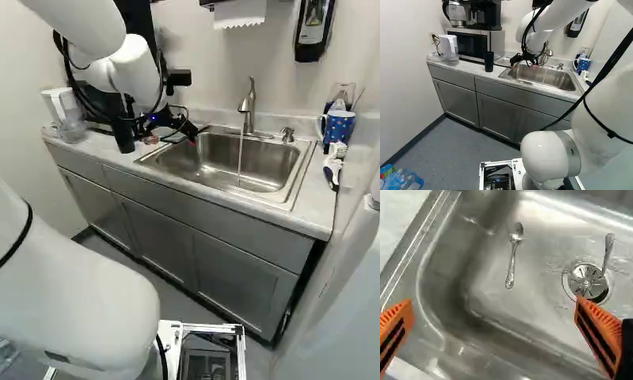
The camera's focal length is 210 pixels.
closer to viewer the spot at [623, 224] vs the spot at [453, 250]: The spot at [453, 250].
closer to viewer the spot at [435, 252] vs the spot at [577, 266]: The spot at [435, 252].
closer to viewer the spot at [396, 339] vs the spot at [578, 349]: The spot at [396, 339].
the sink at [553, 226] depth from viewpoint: 0.495 m.
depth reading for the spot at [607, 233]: 0.492 m.
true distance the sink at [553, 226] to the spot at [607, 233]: 0.126 m.
